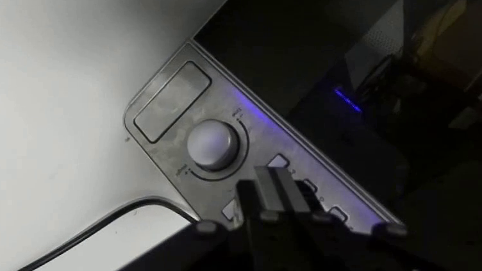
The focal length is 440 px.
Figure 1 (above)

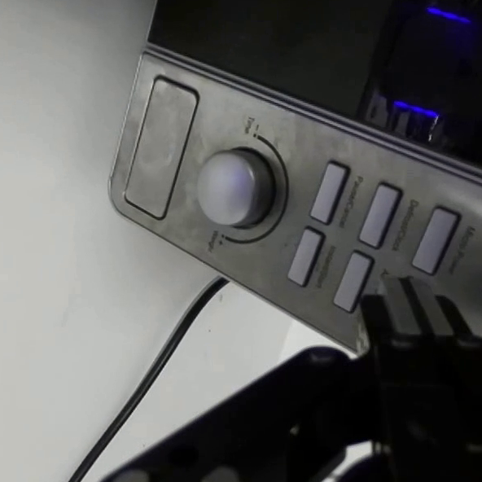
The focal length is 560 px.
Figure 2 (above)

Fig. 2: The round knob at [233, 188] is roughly 3.1 centimeters across.
